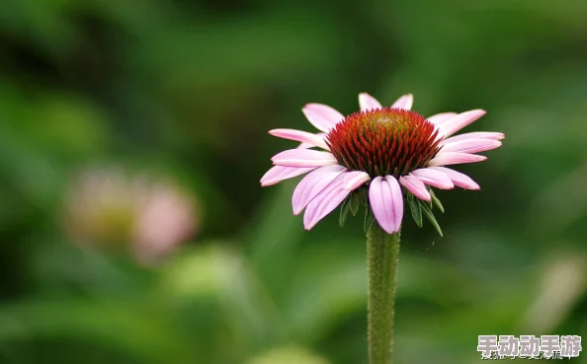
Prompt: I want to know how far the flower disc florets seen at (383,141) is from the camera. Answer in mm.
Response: 326 mm

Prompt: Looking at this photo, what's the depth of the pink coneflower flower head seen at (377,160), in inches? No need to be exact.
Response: 13 in

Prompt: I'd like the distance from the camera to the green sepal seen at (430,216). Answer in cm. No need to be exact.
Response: 31 cm

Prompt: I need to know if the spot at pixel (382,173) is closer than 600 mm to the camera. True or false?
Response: true

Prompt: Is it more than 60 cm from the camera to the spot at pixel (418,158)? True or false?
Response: false

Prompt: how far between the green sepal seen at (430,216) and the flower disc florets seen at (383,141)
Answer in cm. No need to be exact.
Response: 3 cm

